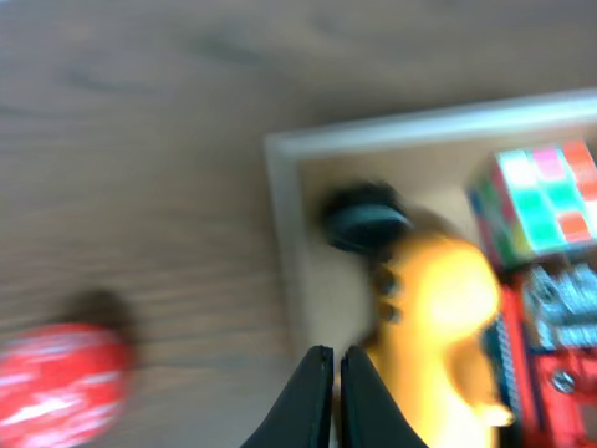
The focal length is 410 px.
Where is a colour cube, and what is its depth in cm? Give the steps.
Location: (539, 194)
Edges: (529, 148), (556, 252)
Span in the image = sqrt((556 - 529)^2 + (252 - 148)^2) = 107 px
Actual span: about 6.2 cm
Distance from the camera = focal length * actual span / span in the image = 410 * 6.2 / 107 = 23.8 cm
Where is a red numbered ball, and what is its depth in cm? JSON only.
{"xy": [49, 391], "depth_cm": 19.1}
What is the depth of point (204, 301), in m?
0.265
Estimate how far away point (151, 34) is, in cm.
32.8
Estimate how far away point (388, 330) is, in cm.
20.5
